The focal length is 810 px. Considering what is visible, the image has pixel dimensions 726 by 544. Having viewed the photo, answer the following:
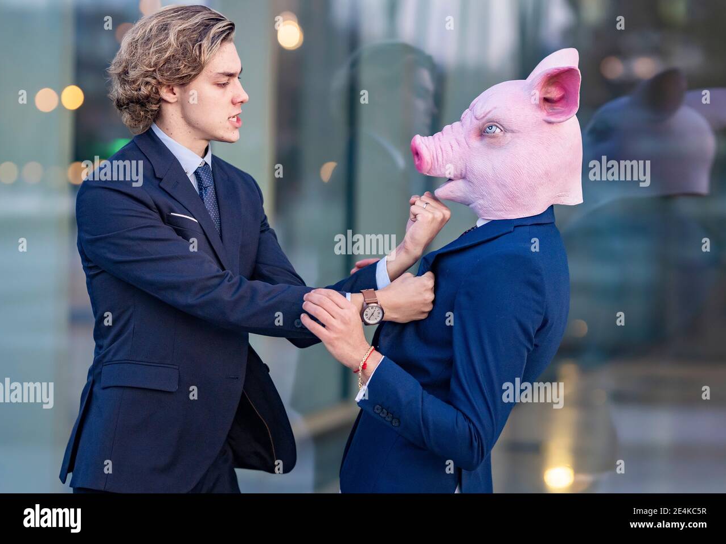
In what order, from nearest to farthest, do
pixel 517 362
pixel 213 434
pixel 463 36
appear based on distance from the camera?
pixel 517 362 → pixel 213 434 → pixel 463 36

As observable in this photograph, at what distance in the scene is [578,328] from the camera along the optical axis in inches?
210

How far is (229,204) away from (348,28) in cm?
261

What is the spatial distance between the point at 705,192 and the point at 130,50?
13.2ft

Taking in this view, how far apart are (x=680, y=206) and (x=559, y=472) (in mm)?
1922

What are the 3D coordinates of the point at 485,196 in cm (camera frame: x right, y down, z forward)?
(29, -18, 194)

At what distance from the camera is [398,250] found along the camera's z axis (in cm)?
223

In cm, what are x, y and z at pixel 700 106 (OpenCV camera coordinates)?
(191, -94, 460)

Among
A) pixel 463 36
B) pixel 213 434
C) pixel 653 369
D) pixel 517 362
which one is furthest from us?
pixel 653 369

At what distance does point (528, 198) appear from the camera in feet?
6.20

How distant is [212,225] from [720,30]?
4.21m

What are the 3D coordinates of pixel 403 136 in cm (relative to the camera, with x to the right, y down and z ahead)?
(23, -77, 461)

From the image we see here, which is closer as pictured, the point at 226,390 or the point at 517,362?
the point at 517,362

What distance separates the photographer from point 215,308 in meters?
2.06

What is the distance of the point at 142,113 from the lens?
222cm

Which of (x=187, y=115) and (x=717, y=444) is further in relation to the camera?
(x=717, y=444)

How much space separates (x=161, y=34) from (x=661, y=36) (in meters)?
3.88

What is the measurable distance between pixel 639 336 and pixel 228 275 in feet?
13.1

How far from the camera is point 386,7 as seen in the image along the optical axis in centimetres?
457

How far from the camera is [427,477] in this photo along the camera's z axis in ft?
6.45

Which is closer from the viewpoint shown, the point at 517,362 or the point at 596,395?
the point at 517,362

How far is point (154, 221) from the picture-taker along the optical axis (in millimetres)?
2087

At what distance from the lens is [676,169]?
15.6 ft
